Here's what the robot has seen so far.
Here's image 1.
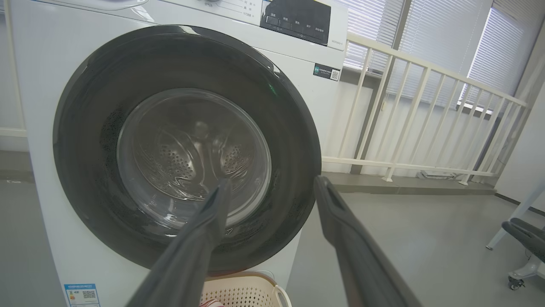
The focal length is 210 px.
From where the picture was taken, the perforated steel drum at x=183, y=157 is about 50.0 cm away.
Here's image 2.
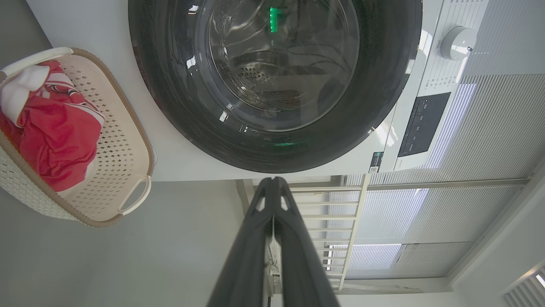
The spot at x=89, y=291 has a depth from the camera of 48.0 cm.
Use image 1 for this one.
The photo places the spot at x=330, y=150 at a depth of 176.2 cm.
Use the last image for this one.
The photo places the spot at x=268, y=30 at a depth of 41.8 cm.
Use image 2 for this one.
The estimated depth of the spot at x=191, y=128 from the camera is 45.0 cm.
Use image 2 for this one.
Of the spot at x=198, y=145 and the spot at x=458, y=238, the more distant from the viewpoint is the spot at x=458, y=238.
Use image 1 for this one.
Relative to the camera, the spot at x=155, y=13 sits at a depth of 35.5 cm.
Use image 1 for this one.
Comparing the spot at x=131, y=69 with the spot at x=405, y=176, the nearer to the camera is the spot at x=131, y=69.
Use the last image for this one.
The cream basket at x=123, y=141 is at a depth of 50.3 cm.
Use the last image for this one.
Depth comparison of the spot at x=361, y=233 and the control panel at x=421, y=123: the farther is the spot at x=361, y=233.
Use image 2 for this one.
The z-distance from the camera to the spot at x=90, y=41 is 38.7 cm.
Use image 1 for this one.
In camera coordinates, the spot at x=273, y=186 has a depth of 45.8 cm.
